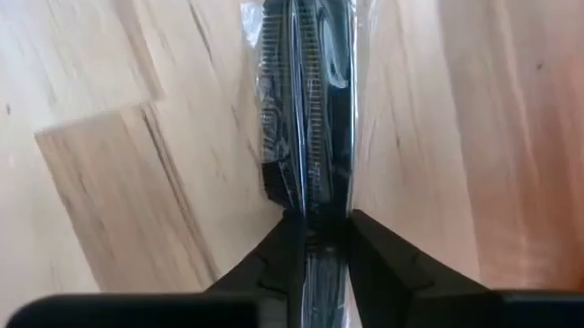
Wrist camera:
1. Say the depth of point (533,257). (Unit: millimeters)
about 101 millimetres
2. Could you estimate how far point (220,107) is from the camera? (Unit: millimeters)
about 88 millimetres
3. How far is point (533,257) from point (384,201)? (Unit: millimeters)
about 52 millimetres
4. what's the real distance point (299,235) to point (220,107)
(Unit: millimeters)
about 39 millimetres
